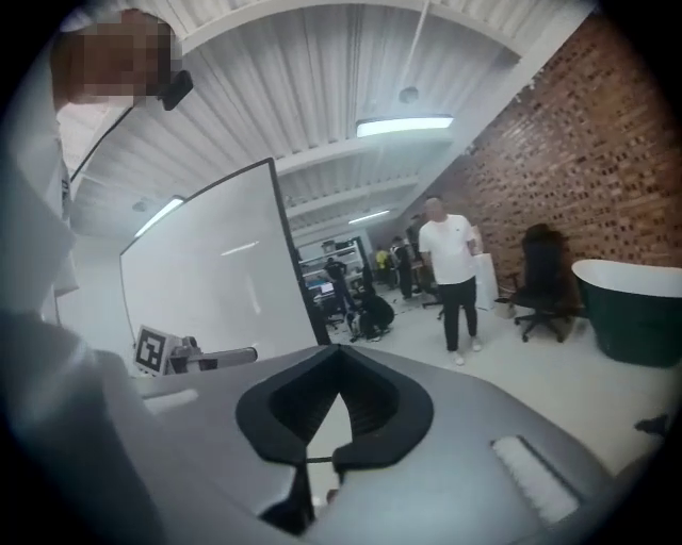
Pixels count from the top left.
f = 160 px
From where the picture was taken, pixel 464,298 is about 1.35 m away.
By my estimate, pixel 324,169 is 2.31 m from the camera.
The distance between the lens and pixel 310,129 is 1.45 m.
The z-distance from the camera to pixel 350,170 is 2.51 m.
Between pixel 406,328 and pixel 417,166, the more distant from the lens is pixel 417,166.
Pixel 445,354 is at a depth of 1.44 m.
